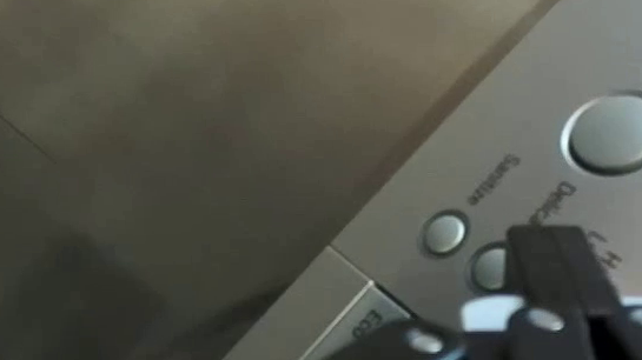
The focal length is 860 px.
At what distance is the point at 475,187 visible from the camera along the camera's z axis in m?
0.178

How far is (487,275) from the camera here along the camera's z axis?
0.542 feet

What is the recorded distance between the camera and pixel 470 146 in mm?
185

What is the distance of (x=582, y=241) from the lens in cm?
15.9

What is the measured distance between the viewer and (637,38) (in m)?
0.177

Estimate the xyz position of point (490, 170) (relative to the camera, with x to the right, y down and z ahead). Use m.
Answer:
(0.036, -0.002, 0.179)

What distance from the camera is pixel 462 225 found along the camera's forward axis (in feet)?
0.573

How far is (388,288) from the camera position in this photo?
175 mm

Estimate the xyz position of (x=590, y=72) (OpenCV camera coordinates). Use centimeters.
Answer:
(5.7, -2.3, 17.8)

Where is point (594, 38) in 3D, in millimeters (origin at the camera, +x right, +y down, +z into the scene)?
(59, -31, 183)

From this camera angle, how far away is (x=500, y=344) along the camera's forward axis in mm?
124

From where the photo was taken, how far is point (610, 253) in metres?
0.153
